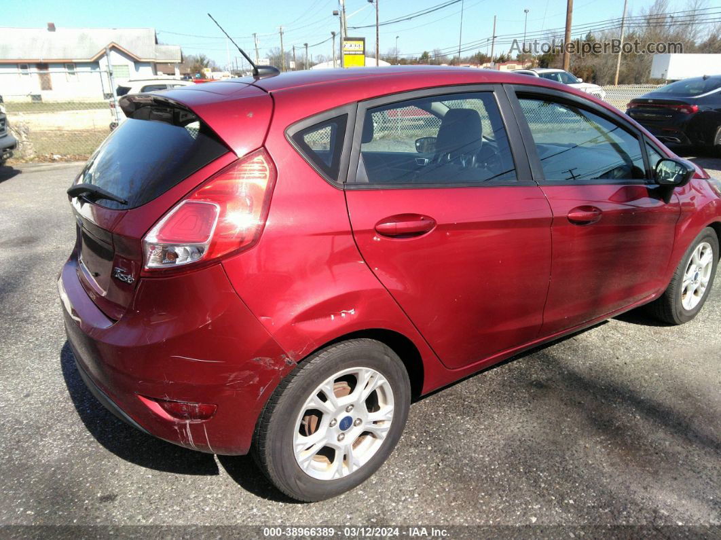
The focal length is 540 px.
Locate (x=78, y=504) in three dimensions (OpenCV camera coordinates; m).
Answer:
(-1.17, 0.97, 2.25)

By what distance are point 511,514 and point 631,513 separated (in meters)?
0.49

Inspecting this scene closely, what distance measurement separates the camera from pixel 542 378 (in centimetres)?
321

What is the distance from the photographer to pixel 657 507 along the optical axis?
2.24 m

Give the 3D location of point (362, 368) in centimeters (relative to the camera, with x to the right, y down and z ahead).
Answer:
(1, 40, 220)

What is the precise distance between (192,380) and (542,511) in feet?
4.89

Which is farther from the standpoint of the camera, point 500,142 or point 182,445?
point 500,142

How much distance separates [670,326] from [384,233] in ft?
9.23

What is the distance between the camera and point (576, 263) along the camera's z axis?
112 inches

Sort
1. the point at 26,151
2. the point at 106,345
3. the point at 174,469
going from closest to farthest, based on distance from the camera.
1. the point at 106,345
2. the point at 174,469
3. the point at 26,151

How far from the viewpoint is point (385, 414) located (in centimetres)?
237

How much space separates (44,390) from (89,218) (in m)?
1.40

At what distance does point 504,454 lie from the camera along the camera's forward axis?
2562mm

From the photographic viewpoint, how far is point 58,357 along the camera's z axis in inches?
135

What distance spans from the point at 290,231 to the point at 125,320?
0.70m

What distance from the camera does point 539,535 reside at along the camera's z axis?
2.11 m

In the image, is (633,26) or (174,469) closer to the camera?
(174,469)

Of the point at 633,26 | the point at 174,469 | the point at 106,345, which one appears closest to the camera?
the point at 106,345

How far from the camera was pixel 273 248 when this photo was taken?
6.27 ft

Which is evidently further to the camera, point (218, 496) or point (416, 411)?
point (416, 411)

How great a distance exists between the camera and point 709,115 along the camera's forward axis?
10461 millimetres

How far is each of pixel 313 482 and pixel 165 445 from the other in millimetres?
877

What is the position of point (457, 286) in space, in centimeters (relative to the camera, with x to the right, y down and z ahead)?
(43, 7, 241)
